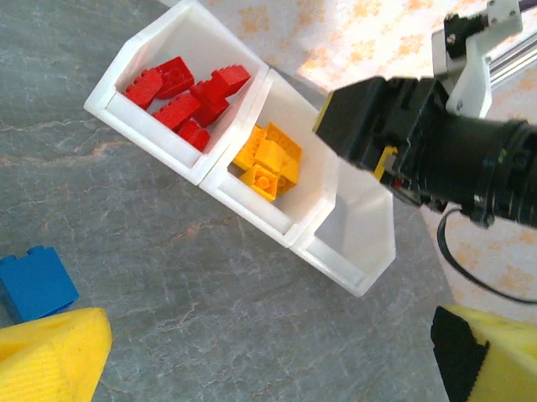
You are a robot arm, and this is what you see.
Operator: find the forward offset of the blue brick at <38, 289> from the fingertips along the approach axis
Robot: 8.6 centimetres.
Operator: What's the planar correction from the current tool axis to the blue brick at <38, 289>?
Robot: Left 14.1 centimetres, down 6.4 centimetres.
